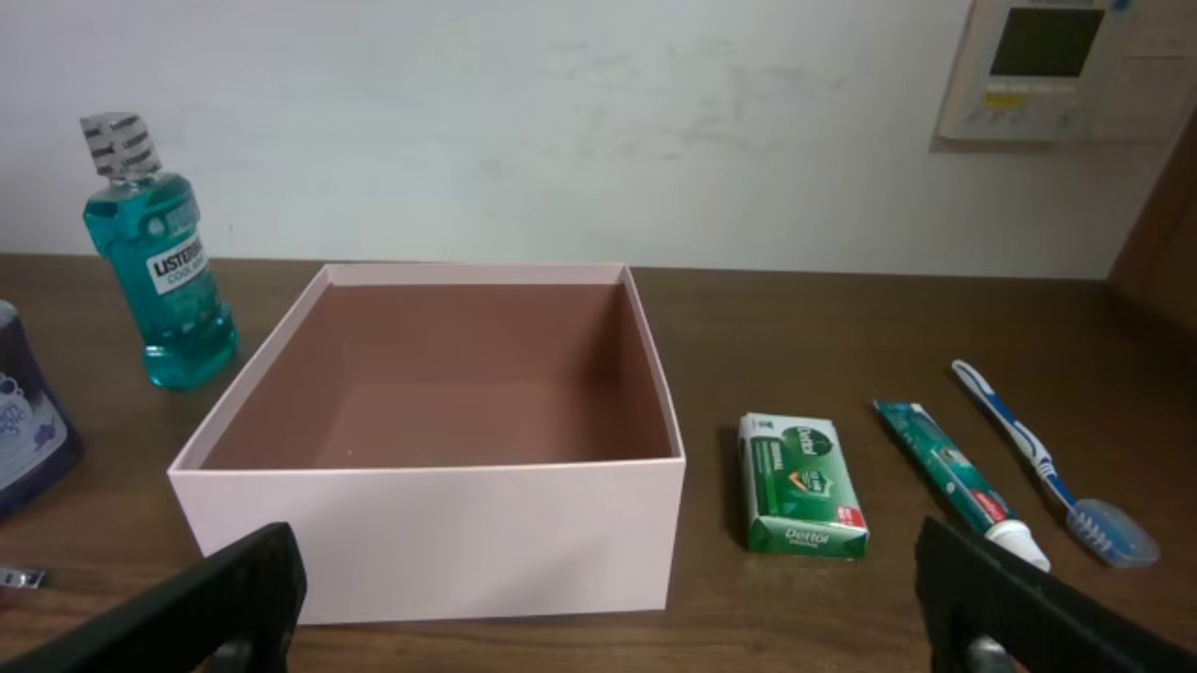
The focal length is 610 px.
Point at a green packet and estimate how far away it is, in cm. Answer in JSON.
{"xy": [805, 507], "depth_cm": 30.3}
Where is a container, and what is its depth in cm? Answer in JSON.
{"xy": [438, 427], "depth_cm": 39.2}
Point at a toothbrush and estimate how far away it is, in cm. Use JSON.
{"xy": [1104, 526], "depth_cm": 31.3}
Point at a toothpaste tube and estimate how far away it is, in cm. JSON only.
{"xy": [975, 498], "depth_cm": 32.0}
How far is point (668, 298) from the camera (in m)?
0.568
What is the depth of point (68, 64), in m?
0.532
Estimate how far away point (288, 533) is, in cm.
9.3
